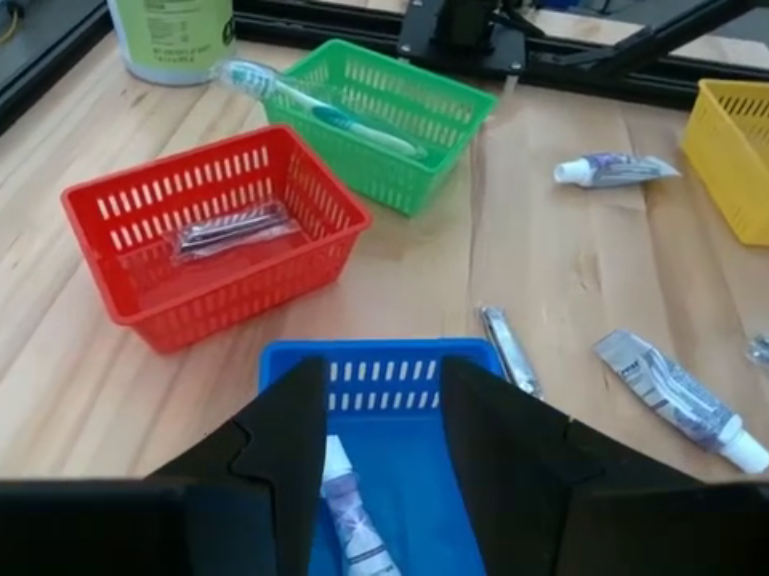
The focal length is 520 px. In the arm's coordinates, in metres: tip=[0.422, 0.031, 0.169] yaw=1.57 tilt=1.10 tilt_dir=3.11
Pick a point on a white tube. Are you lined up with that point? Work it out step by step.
White tube: pixel (351, 512)
Where the gripper would land if lowered straight down: below the picture
Error right in the picture ≈ 0.003 m
Error up in the picture ≈ 0.023 m
Picture right, in the arm's axes = (cos(yaw), sin(yaw)) = (cos(1.57), sin(1.57)) = (0.001, 1.000)
Picture up, in the arm's axes = (-sin(yaw), cos(yaw)) = (-1.000, 0.001)
Move = error right × picture right + error up × picture up = 0.003 × (0.001, 1.000) + 0.023 × (-1.000, 0.001) = (-0.023, 0.003) m
New position = tip + move = (0.422, 0.031) + (-0.023, 0.003) = (0.399, 0.034) m
Length of the move = √((-0.023)² + 0.003²) = 0.023 m
Lined up (within 0.02 m)? 0.023 ≥ 0.02, so no
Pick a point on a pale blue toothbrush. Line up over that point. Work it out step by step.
Pale blue toothbrush: pixel (321, 104)
Where the gripper would land if lowered straight down: below the picture
Error right in the picture ≈ -0.017 m
Error up in the picture ≈ 0.303 m
Picture right, in the arm's axes = (cos(yaw), sin(yaw)) = (cos(1.57), sin(1.57)) = (0.001, 1.000)
Picture up, in the arm's axes = (-sin(yaw), cos(yaw)) = (-1.000, 0.001)
Move = error right × picture right + error up × picture up = -0.017 × (0.001, 1.000) + 0.303 × (-1.000, 0.001) = (-0.303, -0.017) m
New position = tip + move = (0.422, 0.031) + (-0.303, -0.017) = (0.119, 0.014) m
Length of the move = √((-0.303)² + (-0.017)²) = 0.303 m
Lined up before moving (within 0.02 m)? 0.303 ≥ 0.02, so no
